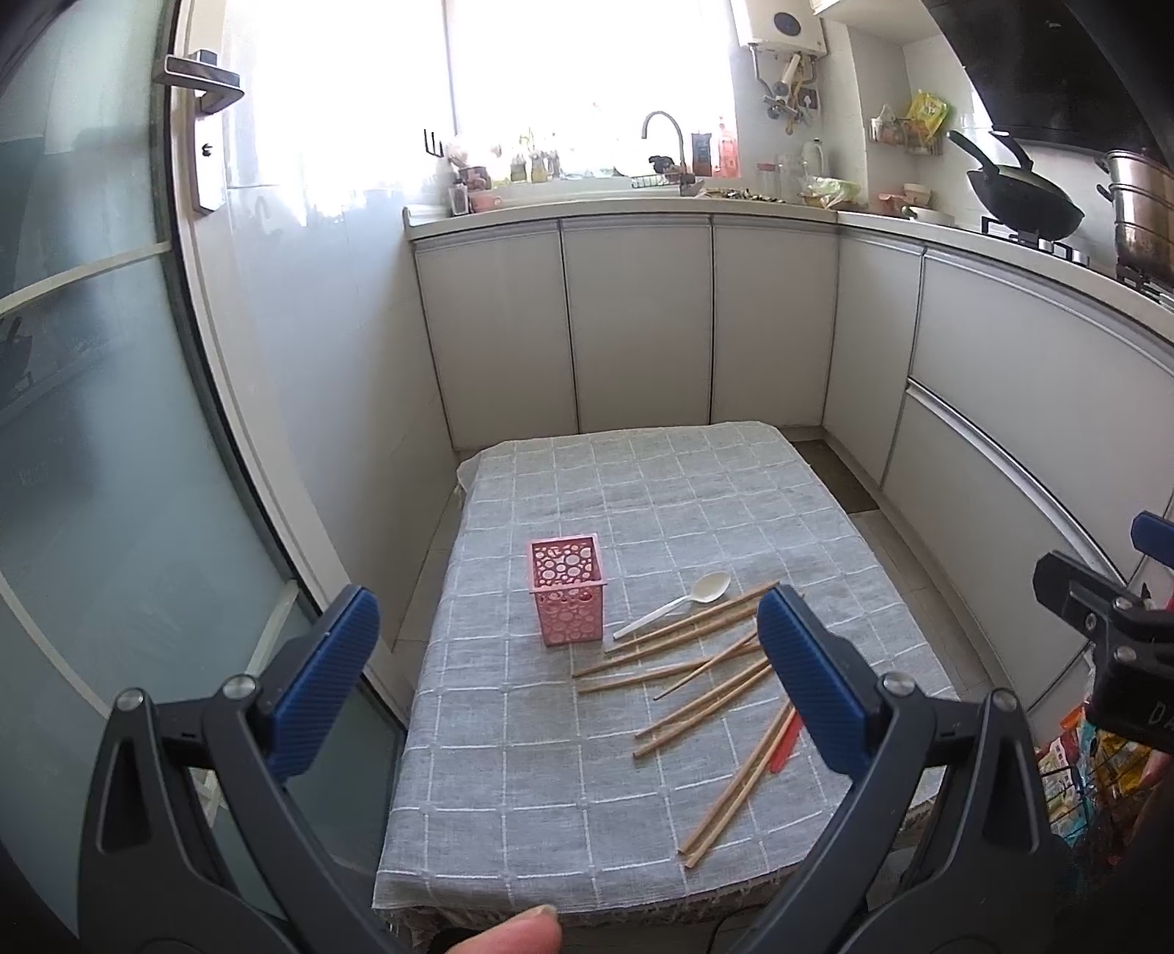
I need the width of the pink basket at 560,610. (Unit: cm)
6.6 cm.
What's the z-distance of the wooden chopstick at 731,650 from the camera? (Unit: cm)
43.5 cm.
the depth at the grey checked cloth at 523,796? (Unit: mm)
317 mm.
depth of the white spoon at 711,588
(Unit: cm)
51.3 cm.
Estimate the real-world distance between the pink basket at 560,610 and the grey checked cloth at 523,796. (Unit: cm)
18.4 cm.
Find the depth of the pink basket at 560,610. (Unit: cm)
41.8 cm.
